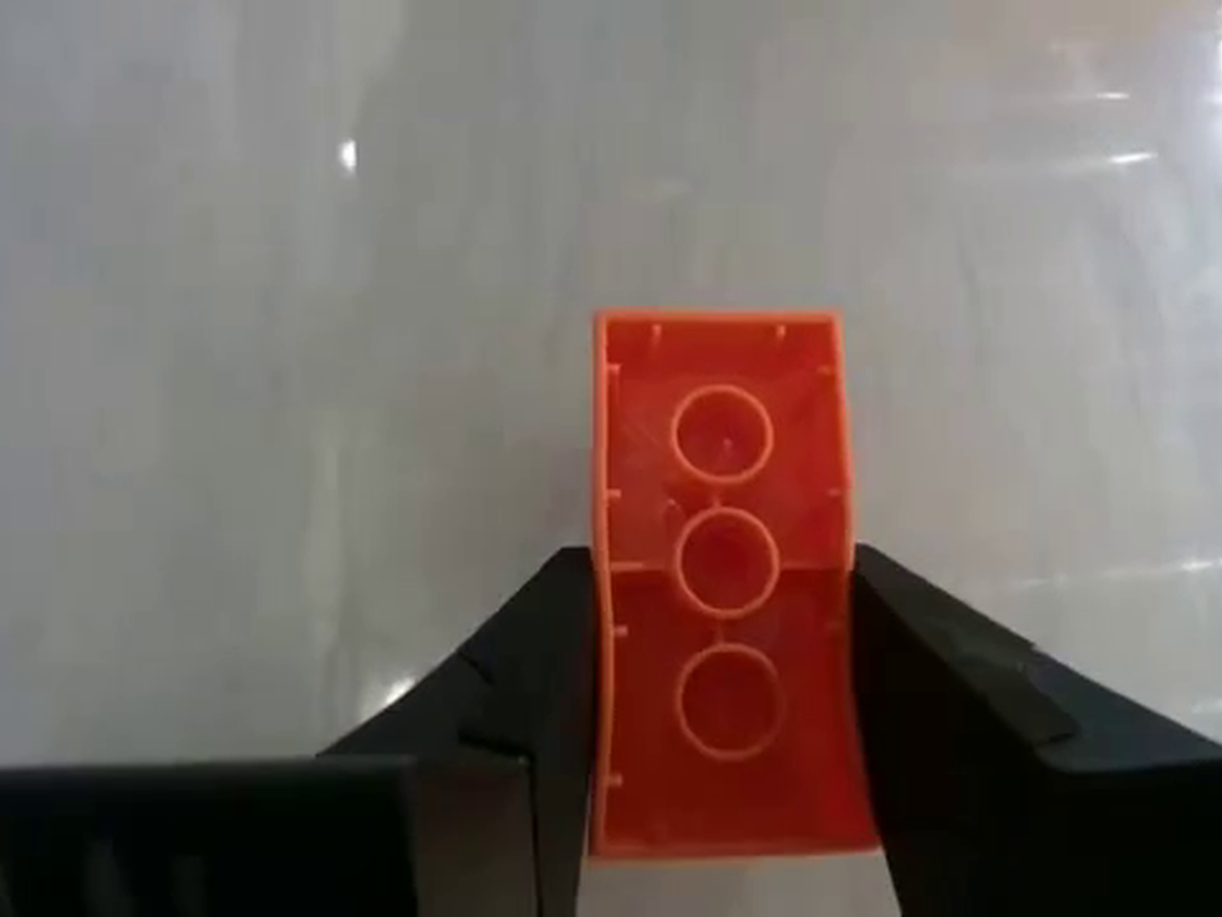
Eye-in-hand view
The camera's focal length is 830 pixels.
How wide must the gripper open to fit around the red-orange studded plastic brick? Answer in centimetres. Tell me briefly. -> The width across the red-orange studded plastic brick works out to 2.9 centimetres.
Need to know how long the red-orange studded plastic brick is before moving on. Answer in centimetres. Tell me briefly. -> A ruler laid along the red-orange studded plastic brick would read about 6.3 centimetres.
